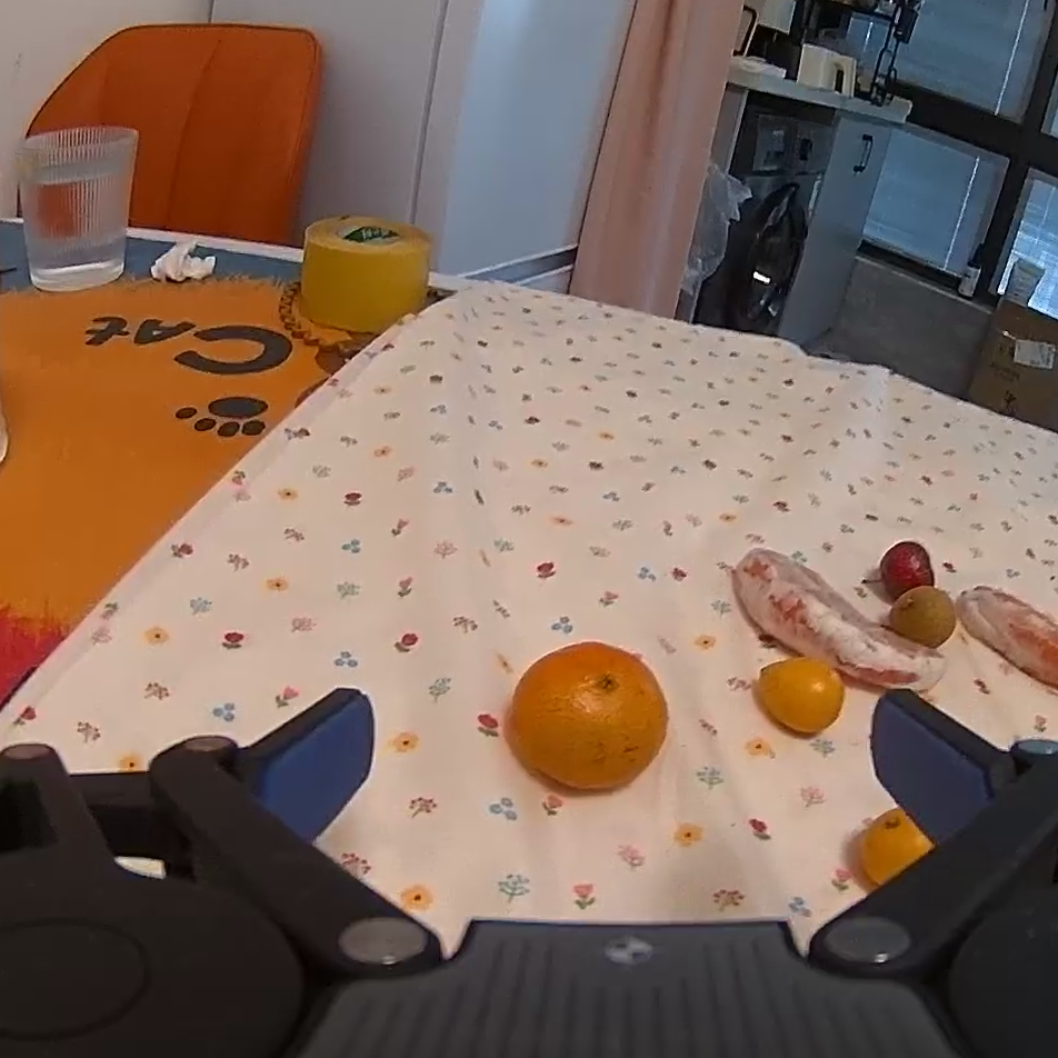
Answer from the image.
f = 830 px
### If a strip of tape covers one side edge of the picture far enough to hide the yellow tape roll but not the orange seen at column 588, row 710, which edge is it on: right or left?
Left.

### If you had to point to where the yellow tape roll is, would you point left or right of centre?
Left.

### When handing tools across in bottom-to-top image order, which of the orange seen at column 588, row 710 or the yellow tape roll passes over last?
The yellow tape roll.

